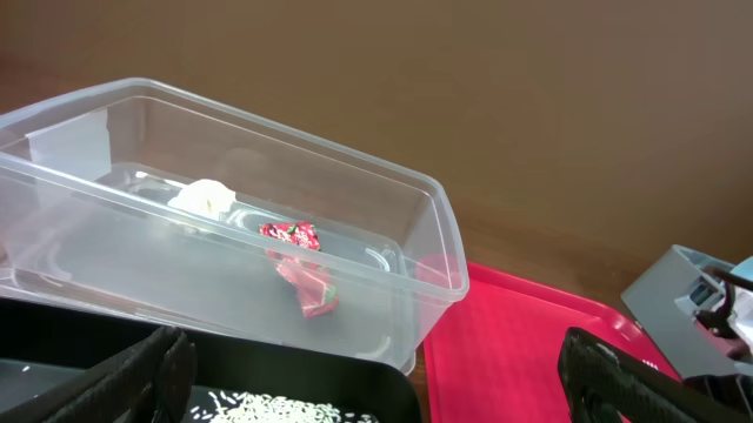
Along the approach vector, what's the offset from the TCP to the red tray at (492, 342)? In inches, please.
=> 8.2in or so.
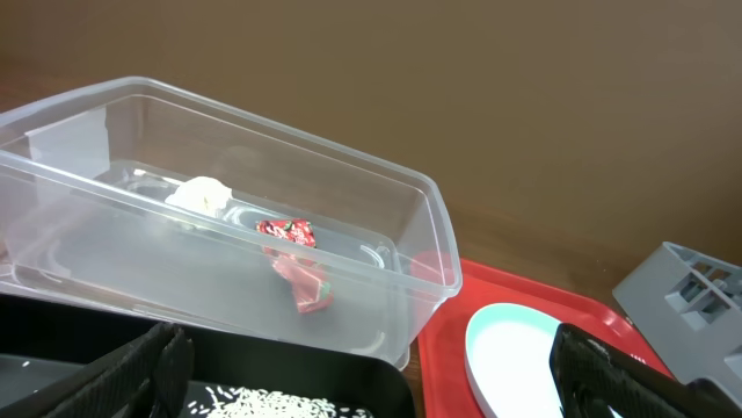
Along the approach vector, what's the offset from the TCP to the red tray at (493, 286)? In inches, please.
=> 11.7in or so.
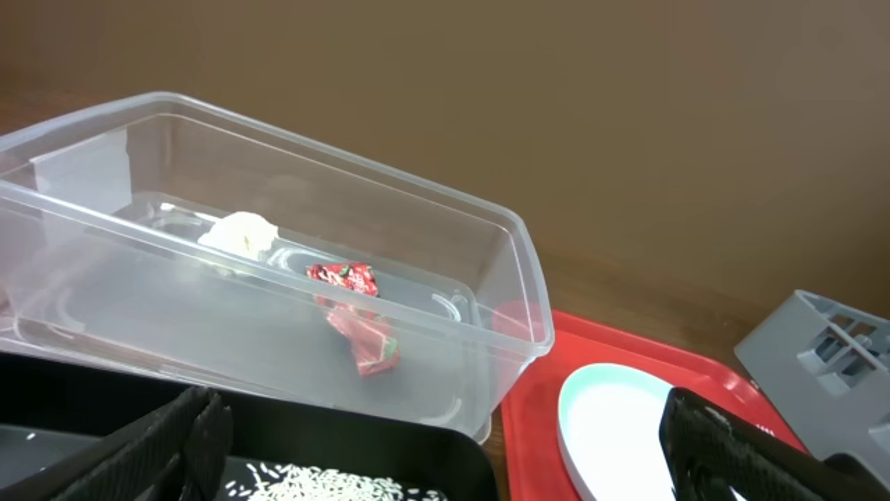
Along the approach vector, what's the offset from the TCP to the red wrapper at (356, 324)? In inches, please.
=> 5.0in or so.
